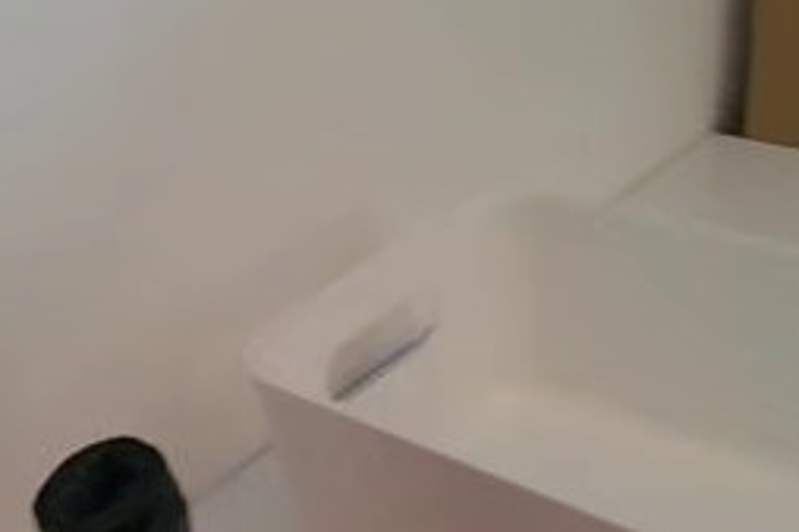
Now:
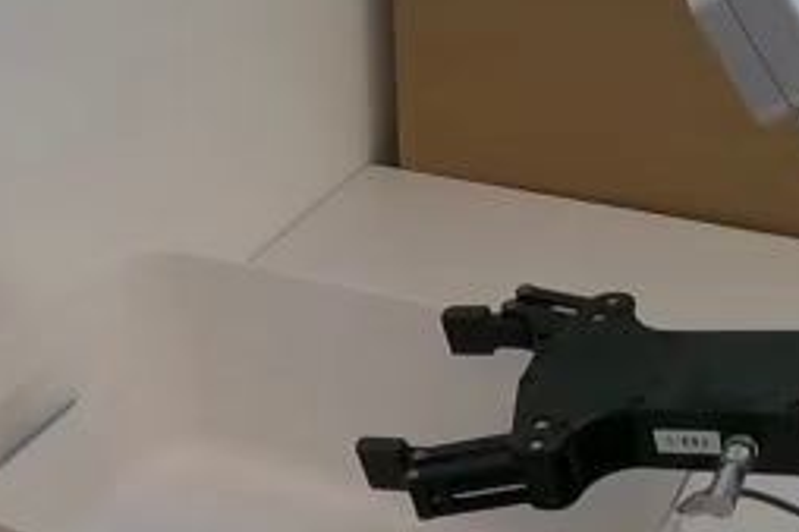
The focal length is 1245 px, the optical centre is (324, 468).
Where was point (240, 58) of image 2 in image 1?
[601, 16]
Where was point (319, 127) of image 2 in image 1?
[667, 91]
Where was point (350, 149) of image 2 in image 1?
[695, 118]
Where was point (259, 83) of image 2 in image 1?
[615, 42]
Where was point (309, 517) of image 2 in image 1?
[651, 467]
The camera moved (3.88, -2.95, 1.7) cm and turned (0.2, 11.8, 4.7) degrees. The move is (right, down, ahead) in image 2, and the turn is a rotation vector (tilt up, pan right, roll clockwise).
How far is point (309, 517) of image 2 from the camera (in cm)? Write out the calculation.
Same point in image 1: (651, 467)
Lens distortion: small
Corrected for the turn = (651, 467) rotated by (-0.2, -11.8, -4.7) degrees = (387, 456)
Parallax in x = 387 - 309 = 78 px
Pixels from centre = 387 - 324 = 63 px
Depth = (focal length * move right - pixels from centre * move ahead) / parallax = (1245 * 3.88 - 63 * 1.7) / 78 = (4830.6 - 107.1) / 78 = 4723.5 / 78 = 60.6 cm
